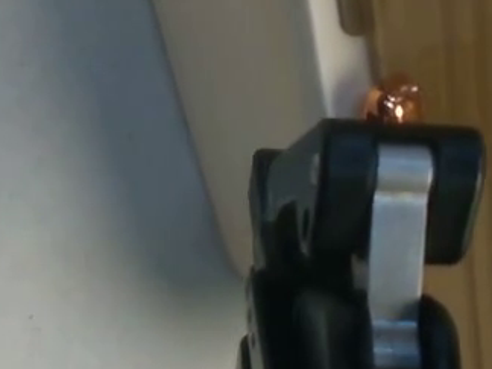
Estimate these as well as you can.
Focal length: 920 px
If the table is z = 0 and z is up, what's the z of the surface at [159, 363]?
0.0 centimeters
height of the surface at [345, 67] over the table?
13.3 centimeters
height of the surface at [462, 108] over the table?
15.8 centimeters
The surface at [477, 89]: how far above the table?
16.2 centimeters
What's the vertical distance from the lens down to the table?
32.0 centimeters
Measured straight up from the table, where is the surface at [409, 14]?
14.5 centimeters
